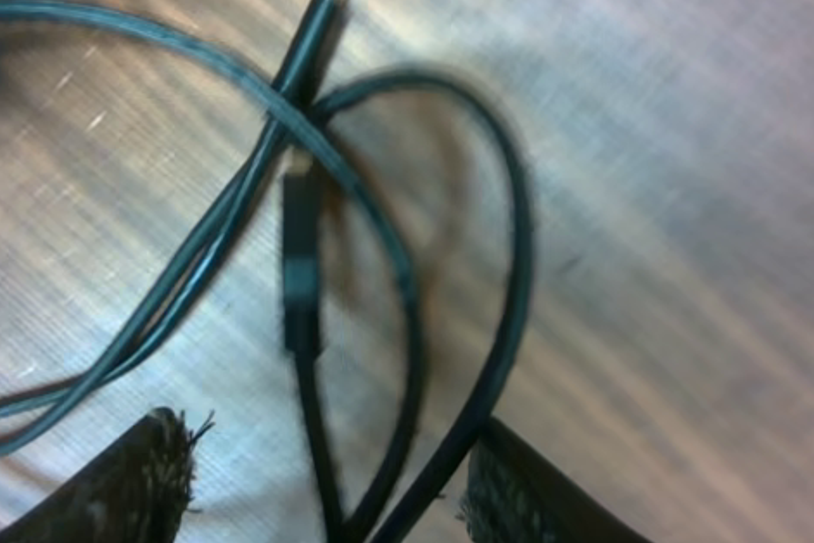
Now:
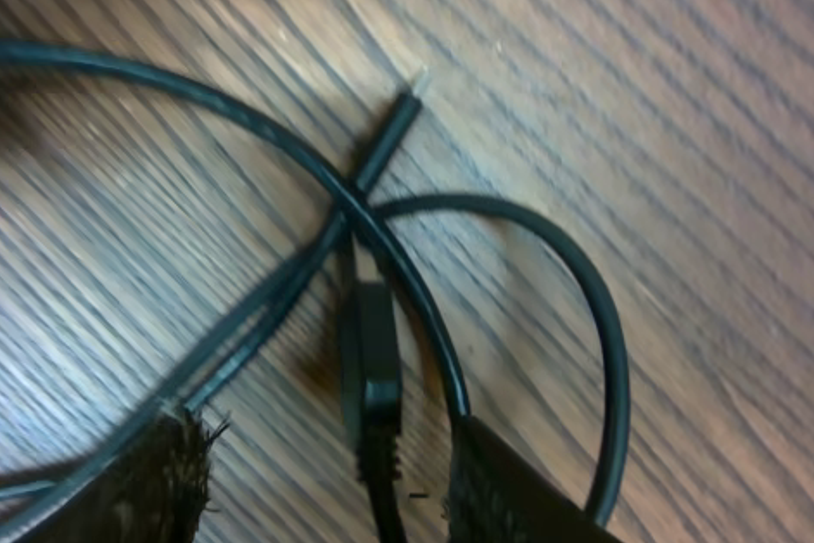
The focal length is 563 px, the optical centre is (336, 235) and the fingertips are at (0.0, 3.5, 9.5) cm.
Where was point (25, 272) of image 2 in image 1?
[29, 213]
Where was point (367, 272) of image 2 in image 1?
[296, 168]
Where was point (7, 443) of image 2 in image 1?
[36, 361]
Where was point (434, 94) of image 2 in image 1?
out of view
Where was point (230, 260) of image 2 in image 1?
[196, 178]
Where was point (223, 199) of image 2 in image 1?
[184, 126]
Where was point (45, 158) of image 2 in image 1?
[30, 110]
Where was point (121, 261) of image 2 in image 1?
[109, 193]
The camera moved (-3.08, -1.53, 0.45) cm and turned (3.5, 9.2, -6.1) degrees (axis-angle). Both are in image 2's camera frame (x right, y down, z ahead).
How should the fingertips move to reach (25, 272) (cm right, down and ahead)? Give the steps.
In image 1: (29, 213)
Lens distortion: small
Corrected for the turn = (29, 213) rotated by (-3.5, -9.2, 6.1) degrees = (-97, 206)
Parallax in x = -97 - 25 = -122 px
Pixels from centre = -97 - 336 = -433 px
Depth = (focal length · move right - pixels from centre · move ahead) / parallax = (563 · (-3.08) - (-433) · 0.45) / (-122) = (-1734.04 - (-194.85)) / (-122) = -1539.19 / (-122) = 12.6 cm
Right of the camera = (x - centre x) · depth / focal length = (25 - 336) · 12.6 / 563 = -7.0 cm
Down from the camera = (y - centre y) · depth / focal length = (272 - 235) · 12.6 / 563 = 0.8 cm
Offset = (right, down, depth) - fingertips = (-7.0, 0.8, 12.6) - (0.0, 3.5, 9.5) = (-7.0, -2.7, 3.1) cm
If I closed now, would that point be between the fingertips? no
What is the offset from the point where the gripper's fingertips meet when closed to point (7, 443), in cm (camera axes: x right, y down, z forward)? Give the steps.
In image 1: (36, 361)
Lens distortion: small
Corrected for the turn = (36, 361) rotated by (-3.5, -9.2, 6.1) degrees = (-114, 372)
Parallax in x = -114 - 7 = -121 px
Pixels from centre = -114 - 336 = -450 px
Depth = (focal length · move right - pixels from centre · move ahead) / parallax = (563 · (-3.08) - (-450) · 0.45) / (-121) = (-1734.04 - (-202.5)) / (-121) = -1531.54 / (-121) = 12.7 cm
Right of the camera = (x - centre x) · depth / focal length = (7 - 336) · 12.7 / 563 = -7.4 cm
Down from the camera = (y - centre y) · depth / focal length = (443 - 235) · 12.7 / 563 = 4.7 cm
Offset = (right, down, depth) - fingertips = (-7.4, 4.7, 12.7) - (0.0, 3.5, 9.5) = (-7.4, 1.2, 3.2) cm
If I closed now, would that point be between the fingertips? no
